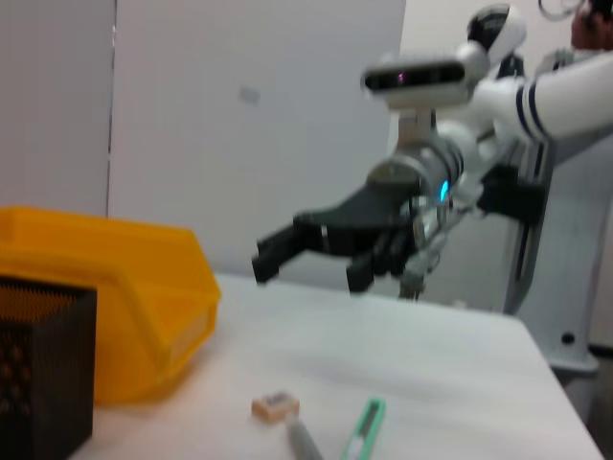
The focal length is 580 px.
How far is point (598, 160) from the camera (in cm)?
189.6
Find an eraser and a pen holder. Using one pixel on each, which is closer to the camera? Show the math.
Eraser: pixel (273, 407), depth ≈ 45.3 cm
Pen holder: pixel (48, 320), depth ≈ 33.6 cm
Depths: 33.6 < 45.3
Answer: pen holder
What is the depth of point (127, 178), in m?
0.872
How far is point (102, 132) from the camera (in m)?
0.839
